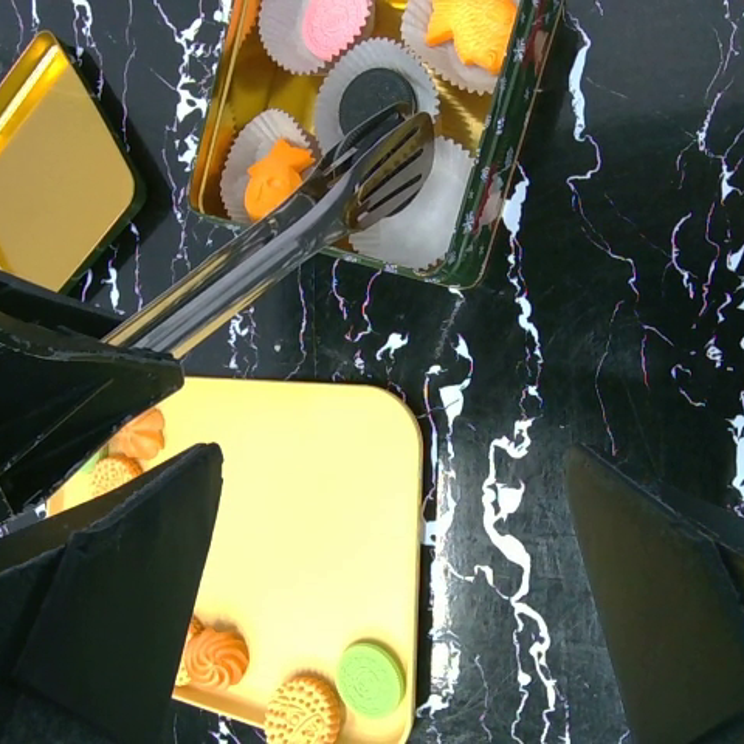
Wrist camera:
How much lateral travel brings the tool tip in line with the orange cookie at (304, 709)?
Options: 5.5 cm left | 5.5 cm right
5.5 cm left
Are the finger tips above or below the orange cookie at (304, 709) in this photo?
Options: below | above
above
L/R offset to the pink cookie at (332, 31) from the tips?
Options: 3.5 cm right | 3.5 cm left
3.5 cm left
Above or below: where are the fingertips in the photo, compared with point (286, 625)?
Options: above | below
above
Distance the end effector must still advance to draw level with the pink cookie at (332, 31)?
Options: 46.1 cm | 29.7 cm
29.7 cm
